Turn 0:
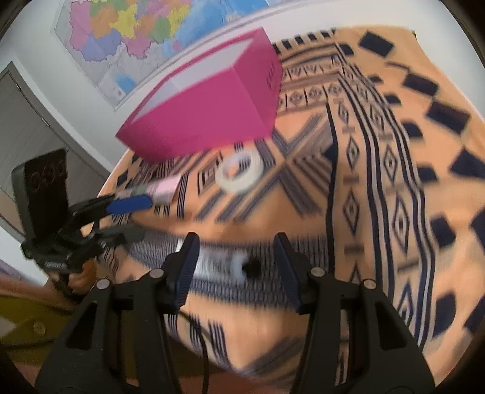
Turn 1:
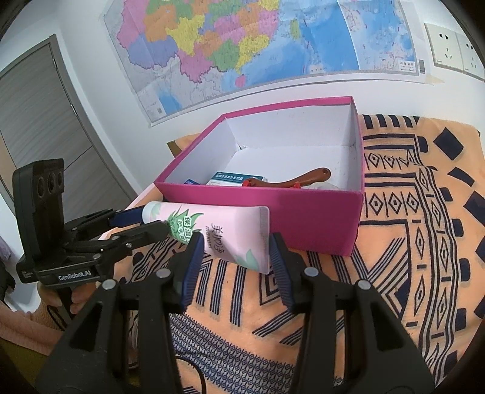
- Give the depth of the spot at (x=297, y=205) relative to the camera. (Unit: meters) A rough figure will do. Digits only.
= 0.16
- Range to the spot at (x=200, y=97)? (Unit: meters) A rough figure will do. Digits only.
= 0.49
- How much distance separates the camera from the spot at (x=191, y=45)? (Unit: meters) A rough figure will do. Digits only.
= 0.37
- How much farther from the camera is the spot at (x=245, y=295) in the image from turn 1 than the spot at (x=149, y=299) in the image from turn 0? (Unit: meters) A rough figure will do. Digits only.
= 0.13
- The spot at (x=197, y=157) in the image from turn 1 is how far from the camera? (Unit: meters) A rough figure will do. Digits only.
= 0.36
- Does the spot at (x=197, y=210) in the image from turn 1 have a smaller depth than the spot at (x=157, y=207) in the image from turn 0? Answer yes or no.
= yes
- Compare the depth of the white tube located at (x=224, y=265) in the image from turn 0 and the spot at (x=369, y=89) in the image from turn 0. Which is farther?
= spot at (x=369, y=89) in the image from turn 0
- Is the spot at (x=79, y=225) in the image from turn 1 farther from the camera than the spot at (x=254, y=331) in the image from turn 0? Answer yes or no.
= yes
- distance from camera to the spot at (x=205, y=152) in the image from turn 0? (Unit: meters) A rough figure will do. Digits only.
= 0.29
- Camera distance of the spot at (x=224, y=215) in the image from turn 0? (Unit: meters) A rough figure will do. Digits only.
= 0.19
